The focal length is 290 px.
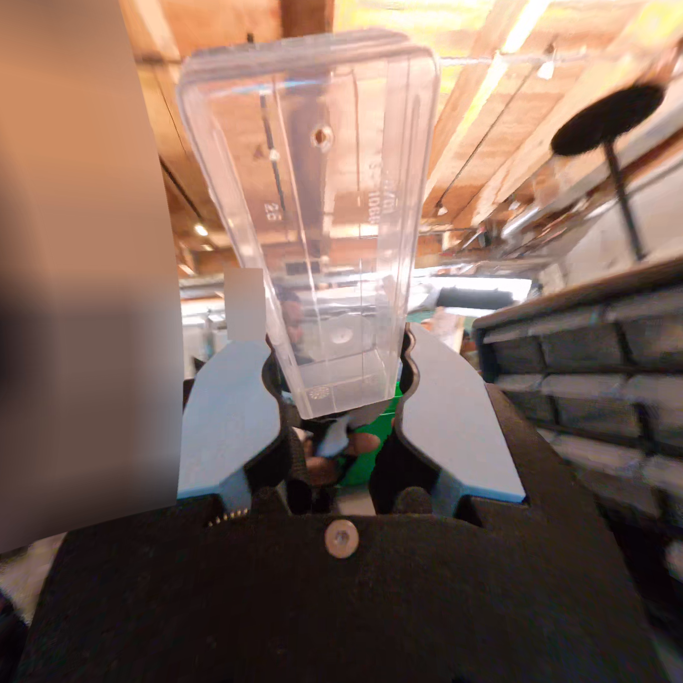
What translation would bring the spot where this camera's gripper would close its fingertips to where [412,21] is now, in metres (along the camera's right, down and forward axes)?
(0.535, -2.412, 2.025)

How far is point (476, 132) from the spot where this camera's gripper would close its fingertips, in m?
4.28

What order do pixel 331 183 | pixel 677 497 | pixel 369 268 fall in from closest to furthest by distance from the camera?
pixel 331 183, pixel 369 268, pixel 677 497

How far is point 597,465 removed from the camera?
19.1cm

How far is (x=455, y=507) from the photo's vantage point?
6.4 centimetres

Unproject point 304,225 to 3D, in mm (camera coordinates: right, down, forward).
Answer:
(-10, -32, 80)

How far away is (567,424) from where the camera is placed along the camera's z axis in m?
0.22

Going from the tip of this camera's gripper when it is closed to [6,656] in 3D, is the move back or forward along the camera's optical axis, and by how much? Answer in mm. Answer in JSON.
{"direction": "forward", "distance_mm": 22}

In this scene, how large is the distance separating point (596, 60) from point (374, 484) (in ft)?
10.94

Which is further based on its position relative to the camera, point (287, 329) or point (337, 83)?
point (287, 329)

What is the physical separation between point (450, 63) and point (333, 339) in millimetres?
2741

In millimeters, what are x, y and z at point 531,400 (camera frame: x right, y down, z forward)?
(168, 52, 253)

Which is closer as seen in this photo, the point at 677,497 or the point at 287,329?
the point at 287,329

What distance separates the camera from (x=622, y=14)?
2.28m

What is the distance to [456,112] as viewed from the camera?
2724 mm

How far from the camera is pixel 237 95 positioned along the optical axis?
0.192ft

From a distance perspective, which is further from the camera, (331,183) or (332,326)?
(332,326)

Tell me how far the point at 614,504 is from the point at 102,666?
0.28 metres

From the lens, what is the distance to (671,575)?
0.567 feet

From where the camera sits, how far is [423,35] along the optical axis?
7.442ft

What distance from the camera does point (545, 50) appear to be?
249.8cm

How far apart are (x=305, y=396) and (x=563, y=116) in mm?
4394

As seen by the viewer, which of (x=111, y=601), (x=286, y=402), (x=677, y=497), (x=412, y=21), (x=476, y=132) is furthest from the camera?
(x=476, y=132)

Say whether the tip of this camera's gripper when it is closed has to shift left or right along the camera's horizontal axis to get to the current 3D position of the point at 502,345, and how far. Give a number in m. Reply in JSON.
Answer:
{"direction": "right", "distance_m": 0.157}

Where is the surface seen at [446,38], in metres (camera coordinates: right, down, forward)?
(0.851, -2.442, 2.313)

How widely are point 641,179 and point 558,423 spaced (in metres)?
5.62

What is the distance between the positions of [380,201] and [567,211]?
543.2 cm
